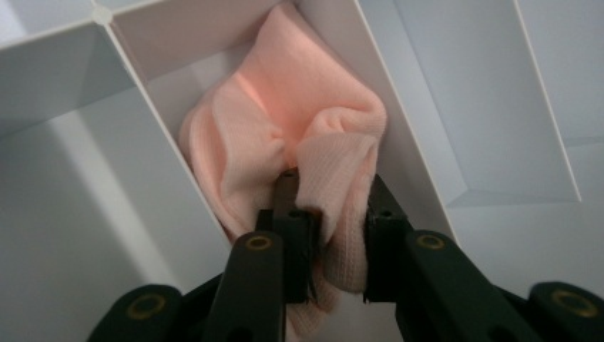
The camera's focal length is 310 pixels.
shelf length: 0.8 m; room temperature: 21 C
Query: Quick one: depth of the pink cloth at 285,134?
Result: about 8.9 centimeters
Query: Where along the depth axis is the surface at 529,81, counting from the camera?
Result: about 11.2 centimeters
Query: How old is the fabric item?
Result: I can't tell its age from the photo.
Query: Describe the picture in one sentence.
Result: A black gripper is holding a soft pink knit fabric item in a compartment of a pale divided container.
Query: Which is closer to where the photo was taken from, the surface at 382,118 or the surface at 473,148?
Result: the surface at 382,118
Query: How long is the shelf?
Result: The shelf is 0.8 m long.
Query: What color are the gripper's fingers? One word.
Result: Black
